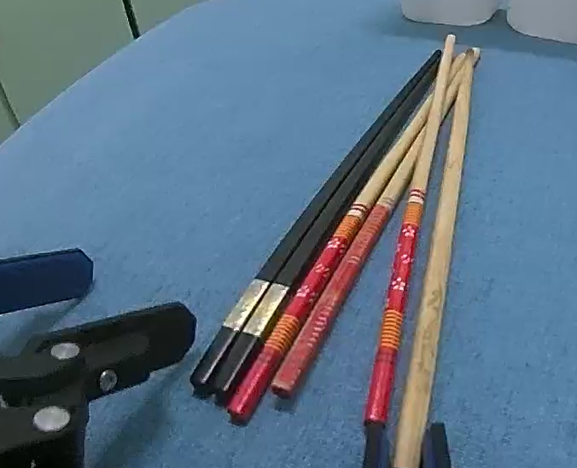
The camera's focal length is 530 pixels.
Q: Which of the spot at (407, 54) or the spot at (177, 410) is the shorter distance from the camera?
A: The spot at (177, 410)
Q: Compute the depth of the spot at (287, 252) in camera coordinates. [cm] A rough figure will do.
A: Approximately 17 centimeters
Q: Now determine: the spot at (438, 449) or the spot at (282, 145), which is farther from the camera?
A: The spot at (282, 145)
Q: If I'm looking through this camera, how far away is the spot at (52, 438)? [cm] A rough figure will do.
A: Approximately 8 centimeters
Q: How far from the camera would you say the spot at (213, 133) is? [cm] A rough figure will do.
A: Approximately 26 centimeters
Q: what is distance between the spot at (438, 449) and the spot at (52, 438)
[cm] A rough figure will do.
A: Approximately 8 centimeters
